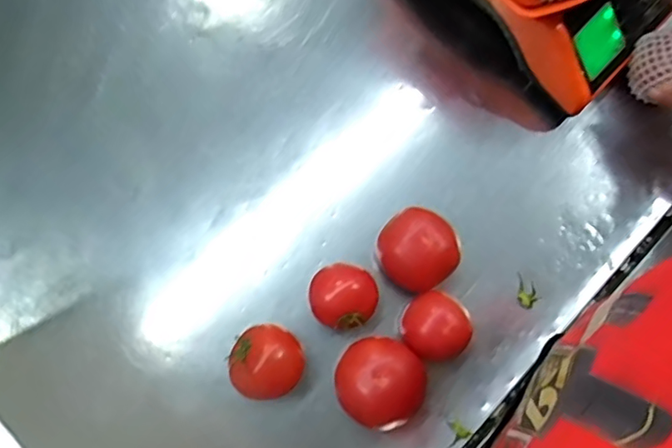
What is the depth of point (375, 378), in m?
0.462
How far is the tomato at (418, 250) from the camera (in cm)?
51.9
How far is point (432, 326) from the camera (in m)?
0.484
